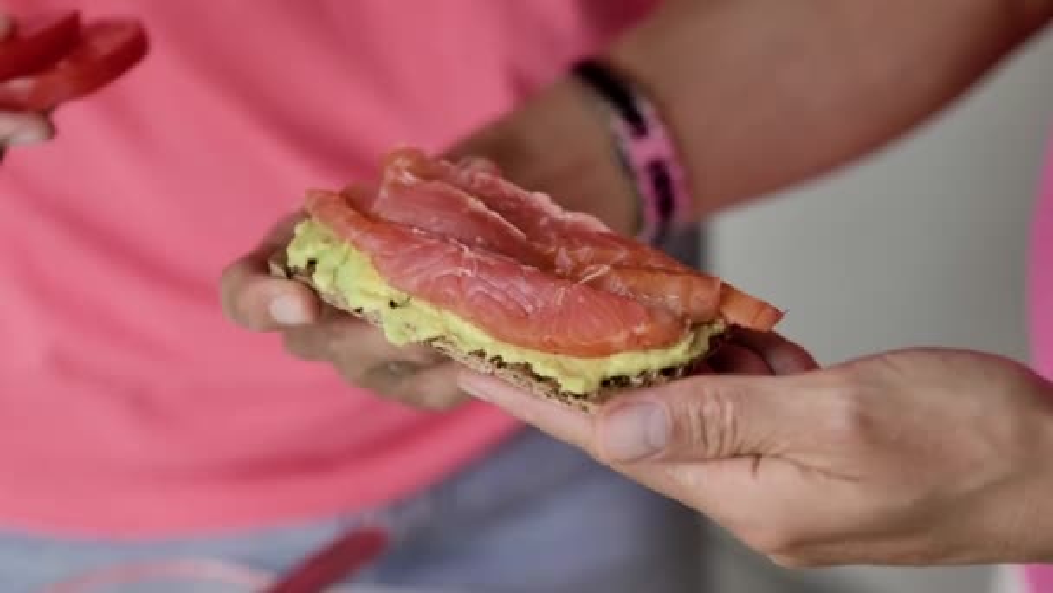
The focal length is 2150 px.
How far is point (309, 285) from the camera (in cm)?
55.3
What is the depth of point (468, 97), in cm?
71.0
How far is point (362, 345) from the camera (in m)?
0.576
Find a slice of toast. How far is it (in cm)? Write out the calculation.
Position in the image: (513, 370)
Edges: (271, 269), (690, 373)
Apparent size = √((690 - 271)² + (373 - 269)²) = 432 px
True size ≈ 10.7 cm
Depth = focal length · true size / apparent size = 2150 · 10.7 / 432 = 53.3 cm
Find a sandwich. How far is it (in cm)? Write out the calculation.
Position in the image: (511, 281)
Edges: (300, 222), (768, 330)
Apparent size = √((768 - 300)² + (330 - 222)²) = 480 px
True size ≈ 12.0 cm
Depth = focal length · true size / apparent size = 2150 · 12.0 / 480 = 53.8 cm
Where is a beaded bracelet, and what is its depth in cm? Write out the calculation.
Position in the image: (641, 149)
Edges: (594, 59), (674, 224)
Apparent size = √((674 - 594)² + (224 - 59)²) = 183 px
True size ≈ 5.9 cm
Depth = focal length · true size / apparent size = 2150 · 5.9 / 183 = 69.3 cm
